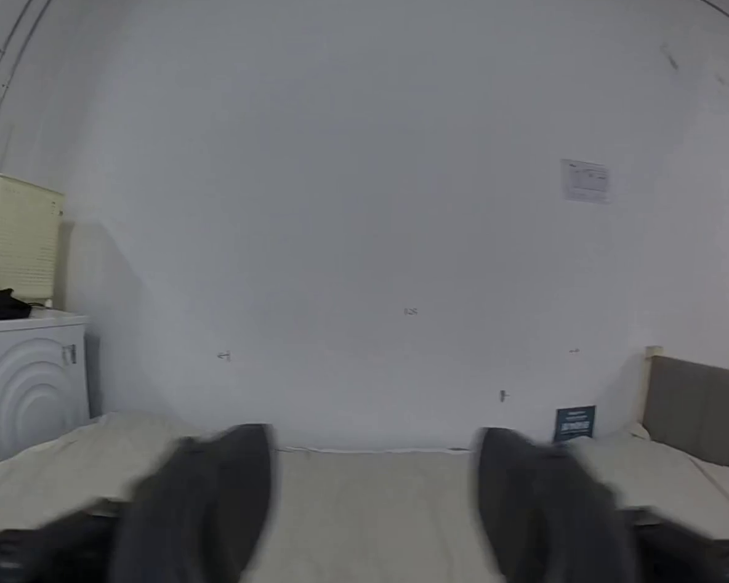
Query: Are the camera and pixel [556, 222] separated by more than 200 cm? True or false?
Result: false
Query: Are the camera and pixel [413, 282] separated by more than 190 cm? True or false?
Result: false
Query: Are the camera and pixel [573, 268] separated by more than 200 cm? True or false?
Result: false
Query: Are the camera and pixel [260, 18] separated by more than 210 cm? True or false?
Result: false
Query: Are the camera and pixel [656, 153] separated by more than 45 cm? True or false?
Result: true
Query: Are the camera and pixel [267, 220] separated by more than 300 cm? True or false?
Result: false
